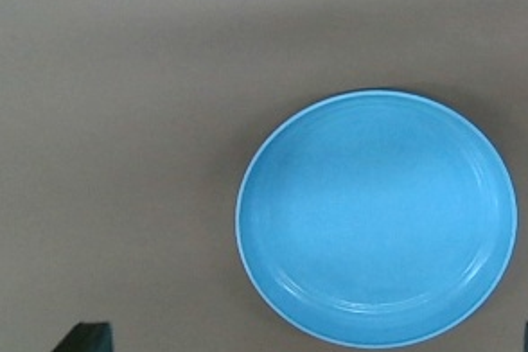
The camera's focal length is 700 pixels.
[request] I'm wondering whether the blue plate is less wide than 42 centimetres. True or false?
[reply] True.
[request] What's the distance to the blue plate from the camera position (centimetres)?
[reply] 50.8 centimetres.
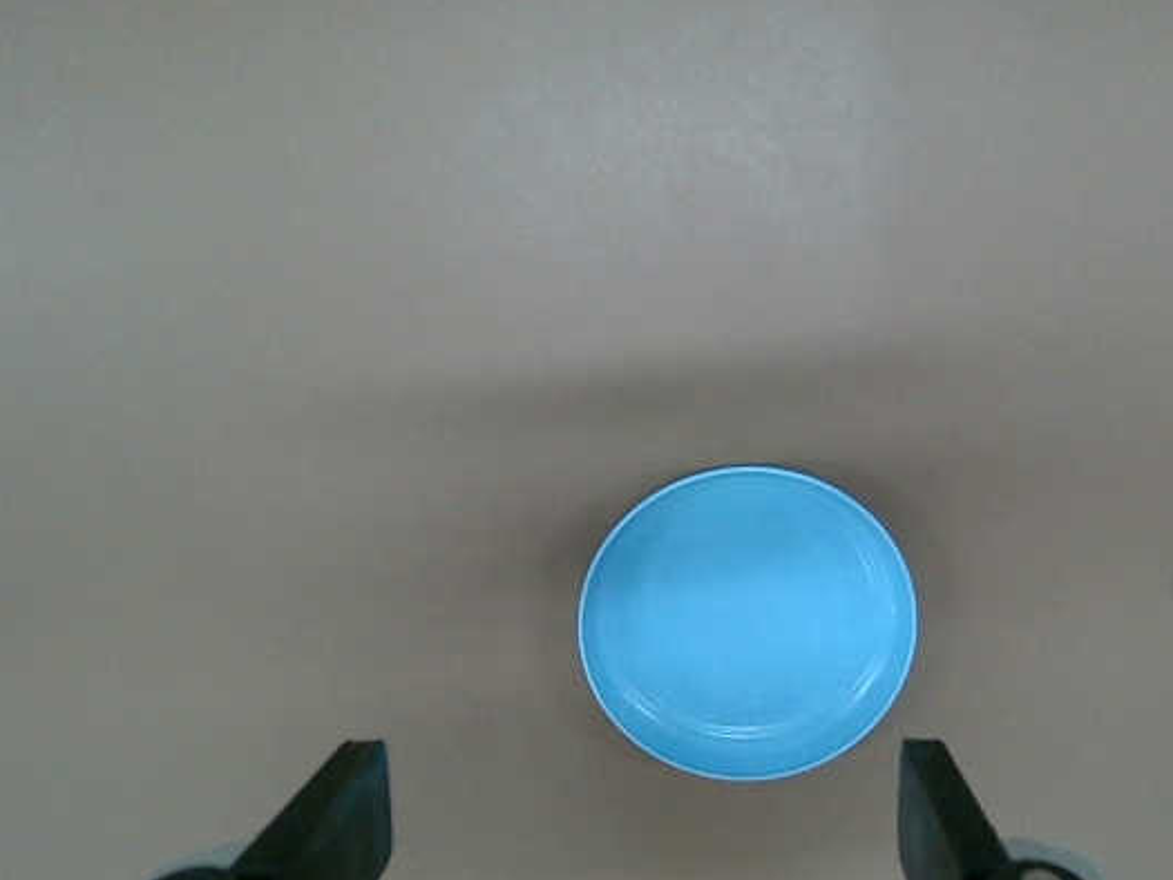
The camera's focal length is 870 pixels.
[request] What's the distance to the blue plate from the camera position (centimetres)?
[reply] 52.2 centimetres.
